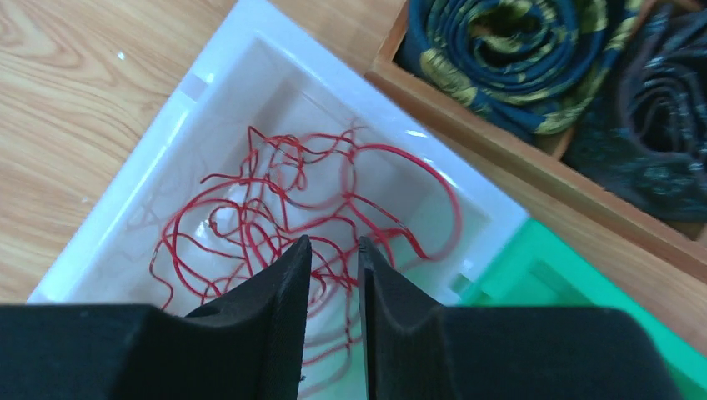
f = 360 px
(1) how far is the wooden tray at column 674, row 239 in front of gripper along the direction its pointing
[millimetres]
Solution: 11 mm
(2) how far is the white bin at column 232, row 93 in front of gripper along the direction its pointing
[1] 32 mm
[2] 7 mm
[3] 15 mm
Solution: 1
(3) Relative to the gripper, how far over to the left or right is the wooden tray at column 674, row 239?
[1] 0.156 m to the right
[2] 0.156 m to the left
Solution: 1
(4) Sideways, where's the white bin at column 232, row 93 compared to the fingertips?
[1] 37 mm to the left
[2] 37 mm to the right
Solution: 1
